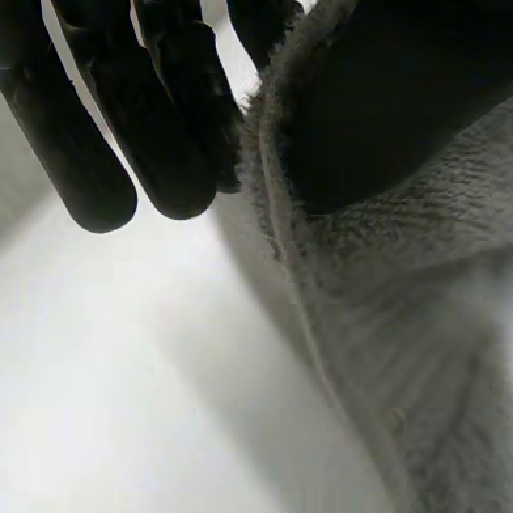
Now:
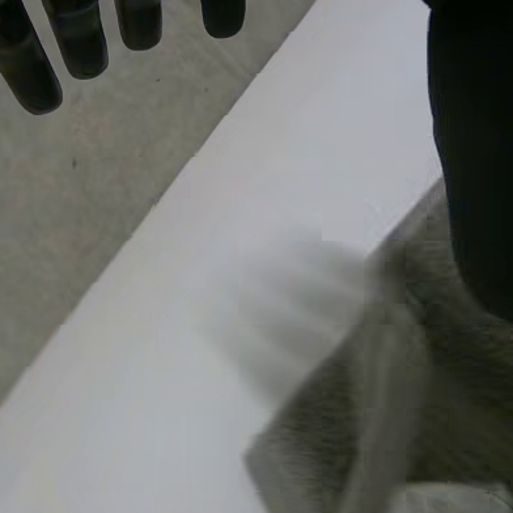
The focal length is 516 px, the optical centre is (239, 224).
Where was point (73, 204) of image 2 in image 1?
out of view
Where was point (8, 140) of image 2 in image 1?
out of view
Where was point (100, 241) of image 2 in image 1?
[3, 209]
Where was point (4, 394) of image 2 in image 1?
out of view
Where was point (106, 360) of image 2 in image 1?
out of view
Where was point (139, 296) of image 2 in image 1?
[30, 262]
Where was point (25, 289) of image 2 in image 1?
out of view
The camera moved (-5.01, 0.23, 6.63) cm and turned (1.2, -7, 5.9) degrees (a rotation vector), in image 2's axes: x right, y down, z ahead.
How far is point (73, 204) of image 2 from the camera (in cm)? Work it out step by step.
In image 1: out of view, so can't triangulate
Depth by eye ≈ 56.6 cm
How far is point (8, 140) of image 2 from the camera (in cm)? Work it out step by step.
In image 1: out of view, so can't triangulate
Depth by eye ≈ 52.5 cm
